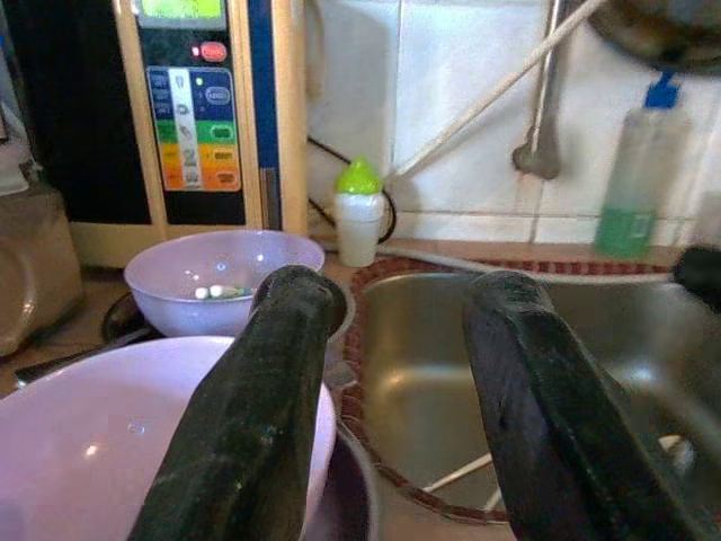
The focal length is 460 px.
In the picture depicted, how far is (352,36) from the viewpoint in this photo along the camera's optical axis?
0.508m

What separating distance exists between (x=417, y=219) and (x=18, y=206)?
41.5cm

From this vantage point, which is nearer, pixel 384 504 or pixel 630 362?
pixel 384 504

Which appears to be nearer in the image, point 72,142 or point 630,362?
point 72,142

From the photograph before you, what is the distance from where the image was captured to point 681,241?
59.7 cm

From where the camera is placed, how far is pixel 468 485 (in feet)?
1.393

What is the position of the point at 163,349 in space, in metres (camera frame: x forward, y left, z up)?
(0.237, 0.105, -0.043)

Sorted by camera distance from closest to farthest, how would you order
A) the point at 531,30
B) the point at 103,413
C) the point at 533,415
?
the point at 533,415 → the point at 103,413 → the point at 531,30

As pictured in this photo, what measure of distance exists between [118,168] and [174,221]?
0.063 m

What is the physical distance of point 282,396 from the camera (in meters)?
0.062

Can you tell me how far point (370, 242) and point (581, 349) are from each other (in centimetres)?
42.6

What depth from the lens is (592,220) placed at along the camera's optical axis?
23.24 inches

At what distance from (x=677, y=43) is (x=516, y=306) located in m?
0.558

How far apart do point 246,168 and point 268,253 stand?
7.6 cm

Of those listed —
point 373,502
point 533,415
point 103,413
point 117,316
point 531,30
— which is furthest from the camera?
point 531,30

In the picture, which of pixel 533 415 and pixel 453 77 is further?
pixel 453 77

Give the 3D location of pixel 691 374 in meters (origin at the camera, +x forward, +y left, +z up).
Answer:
(0.512, -0.376, -0.121)

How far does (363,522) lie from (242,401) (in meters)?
0.151

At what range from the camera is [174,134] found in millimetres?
381

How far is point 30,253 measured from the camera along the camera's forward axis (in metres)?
0.322

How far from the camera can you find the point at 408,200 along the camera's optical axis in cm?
57.7

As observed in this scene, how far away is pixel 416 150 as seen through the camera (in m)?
0.555

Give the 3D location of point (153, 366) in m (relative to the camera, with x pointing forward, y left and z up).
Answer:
(0.232, 0.108, -0.050)
